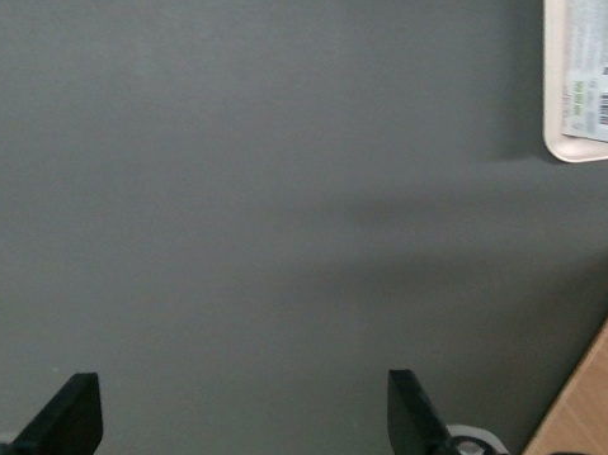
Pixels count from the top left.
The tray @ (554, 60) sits 52.0 cm from the camera.
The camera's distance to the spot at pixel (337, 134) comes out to 54.1 cm.
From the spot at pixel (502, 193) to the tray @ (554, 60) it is 14.7 cm.
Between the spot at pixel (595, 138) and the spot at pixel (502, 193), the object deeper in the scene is the spot at pixel (502, 193).
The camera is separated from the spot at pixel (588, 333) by 61.2 cm.
